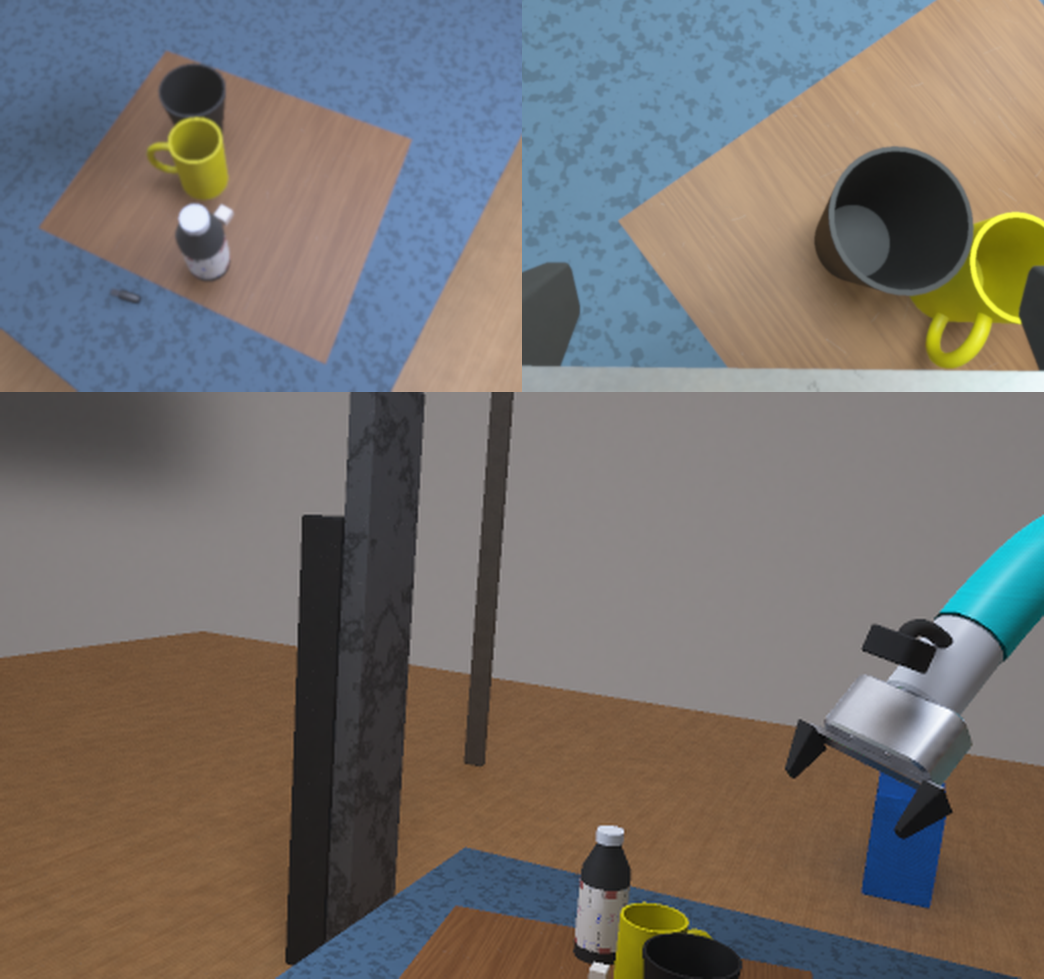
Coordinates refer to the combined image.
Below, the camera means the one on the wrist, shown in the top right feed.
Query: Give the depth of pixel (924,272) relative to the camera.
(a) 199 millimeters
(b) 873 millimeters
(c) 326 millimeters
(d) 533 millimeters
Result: c
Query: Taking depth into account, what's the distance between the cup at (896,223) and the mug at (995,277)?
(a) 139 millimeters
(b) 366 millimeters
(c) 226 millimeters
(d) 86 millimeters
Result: d
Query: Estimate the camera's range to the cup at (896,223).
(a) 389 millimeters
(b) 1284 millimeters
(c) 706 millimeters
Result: a
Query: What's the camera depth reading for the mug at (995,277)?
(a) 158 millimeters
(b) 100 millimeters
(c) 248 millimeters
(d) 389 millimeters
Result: d
